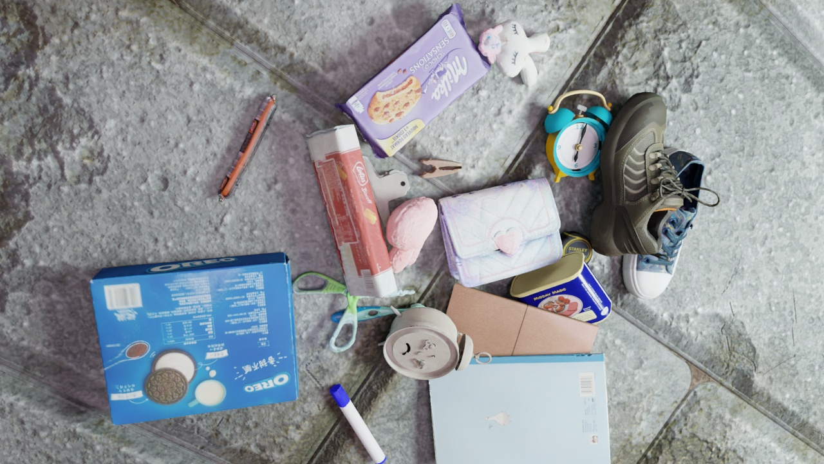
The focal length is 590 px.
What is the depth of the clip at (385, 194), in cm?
80.9
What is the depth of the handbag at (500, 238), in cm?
83.0
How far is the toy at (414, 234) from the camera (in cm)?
79.2
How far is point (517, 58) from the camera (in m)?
0.763
